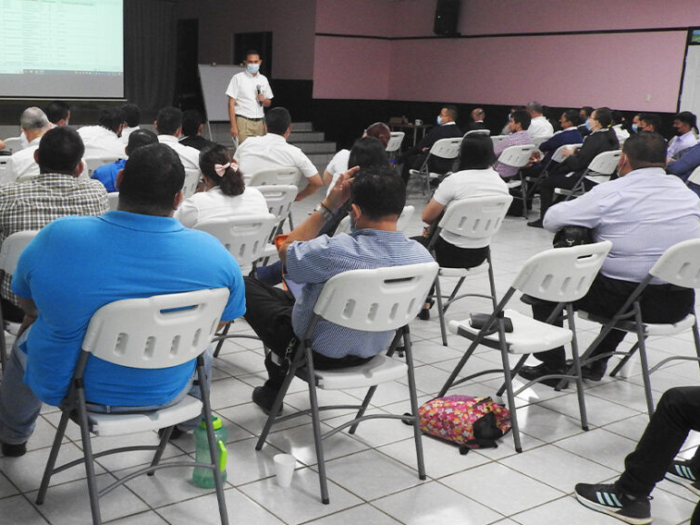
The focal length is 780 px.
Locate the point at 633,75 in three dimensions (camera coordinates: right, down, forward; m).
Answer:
(4.07, -2.70, 11.70)

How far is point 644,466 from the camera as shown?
2606mm

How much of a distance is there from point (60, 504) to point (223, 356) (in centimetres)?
157

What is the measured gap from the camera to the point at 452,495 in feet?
9.02

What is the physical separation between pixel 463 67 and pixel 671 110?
3733 millimetres

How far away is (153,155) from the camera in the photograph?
219 centimetres

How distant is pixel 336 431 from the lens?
279 cm

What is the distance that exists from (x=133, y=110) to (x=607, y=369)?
4511 millimetres

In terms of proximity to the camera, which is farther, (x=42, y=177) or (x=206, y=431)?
(x=42, y=177)

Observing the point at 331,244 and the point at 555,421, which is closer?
the point at 331,244

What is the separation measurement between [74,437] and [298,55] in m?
11.7

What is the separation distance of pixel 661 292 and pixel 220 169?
6.69ft

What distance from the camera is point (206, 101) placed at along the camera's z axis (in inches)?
506

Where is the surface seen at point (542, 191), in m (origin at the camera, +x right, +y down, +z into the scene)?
(2.09, -0.77, 8.78)

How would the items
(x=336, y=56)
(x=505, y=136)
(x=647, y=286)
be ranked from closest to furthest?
(x=647, y=286) < (x=505, y=136) < (x=336, y=56)

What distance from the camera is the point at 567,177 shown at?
8.54 metres

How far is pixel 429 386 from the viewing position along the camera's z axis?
147 inches

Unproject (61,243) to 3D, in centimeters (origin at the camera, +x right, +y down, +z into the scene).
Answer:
(-79, -5, 207)

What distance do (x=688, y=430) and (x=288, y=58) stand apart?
12346mm

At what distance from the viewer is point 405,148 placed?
47.2 ft

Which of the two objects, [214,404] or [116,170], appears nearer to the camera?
[214,404]

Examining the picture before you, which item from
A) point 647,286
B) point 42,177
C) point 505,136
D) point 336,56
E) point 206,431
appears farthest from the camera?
point 336,56

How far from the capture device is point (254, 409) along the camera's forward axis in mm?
3326
